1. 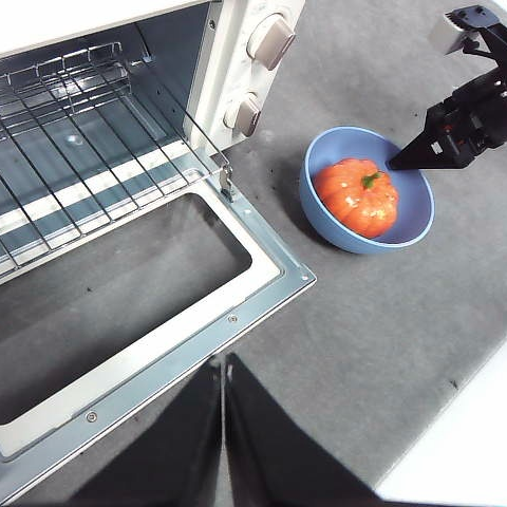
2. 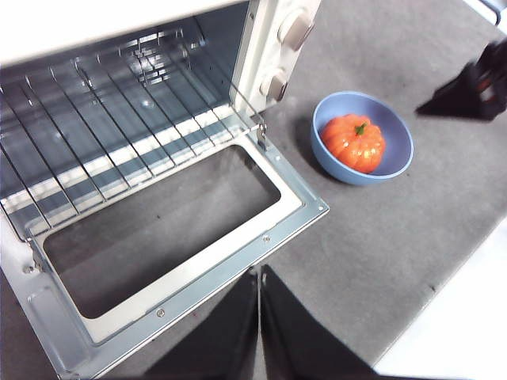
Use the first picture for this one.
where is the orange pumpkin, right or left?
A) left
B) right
B) right
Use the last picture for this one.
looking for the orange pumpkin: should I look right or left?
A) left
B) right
B) right
